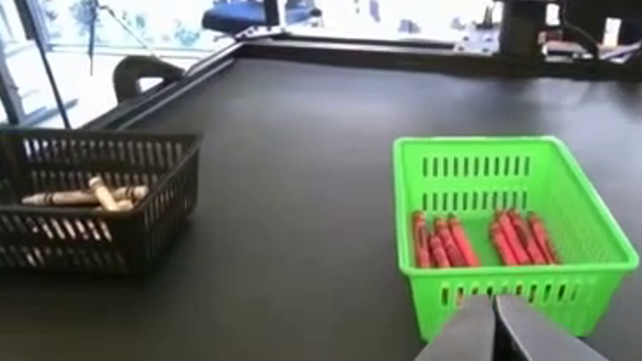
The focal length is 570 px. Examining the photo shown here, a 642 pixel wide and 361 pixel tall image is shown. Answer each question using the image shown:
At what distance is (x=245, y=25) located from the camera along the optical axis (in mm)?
2781

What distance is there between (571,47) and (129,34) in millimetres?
3249

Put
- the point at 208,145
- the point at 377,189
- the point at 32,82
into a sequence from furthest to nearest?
the point at 32,82
the point at 208,145
the point at 377,189

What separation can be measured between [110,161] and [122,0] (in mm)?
3371

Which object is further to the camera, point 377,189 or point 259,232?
point 377,189

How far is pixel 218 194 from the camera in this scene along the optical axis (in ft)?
1.49

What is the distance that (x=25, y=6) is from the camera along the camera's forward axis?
7.153 feet

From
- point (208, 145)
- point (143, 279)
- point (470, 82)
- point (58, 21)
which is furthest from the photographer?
point (58, 21)

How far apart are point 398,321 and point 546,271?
0.308 feet

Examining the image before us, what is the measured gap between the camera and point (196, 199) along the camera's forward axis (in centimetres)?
42.8

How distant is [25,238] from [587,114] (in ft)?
1.62

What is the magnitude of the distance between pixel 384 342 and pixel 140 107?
404 mm

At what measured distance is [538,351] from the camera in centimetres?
7.2

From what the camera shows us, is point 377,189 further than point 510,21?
No

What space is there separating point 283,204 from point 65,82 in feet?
10.86

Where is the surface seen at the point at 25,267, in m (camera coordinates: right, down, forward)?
(-0.174, 0.053, 0.369)

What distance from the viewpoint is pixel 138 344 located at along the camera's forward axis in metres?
0.31

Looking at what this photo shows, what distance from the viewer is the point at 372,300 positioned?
1.063 ft

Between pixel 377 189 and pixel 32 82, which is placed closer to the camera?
pixel 377 189

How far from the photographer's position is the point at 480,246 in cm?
35.4

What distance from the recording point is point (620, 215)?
38.2 centimetres

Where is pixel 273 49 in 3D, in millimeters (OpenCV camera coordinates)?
(-58, -170, 777)

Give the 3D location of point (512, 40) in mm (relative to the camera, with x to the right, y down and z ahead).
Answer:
(233, -171, 674)
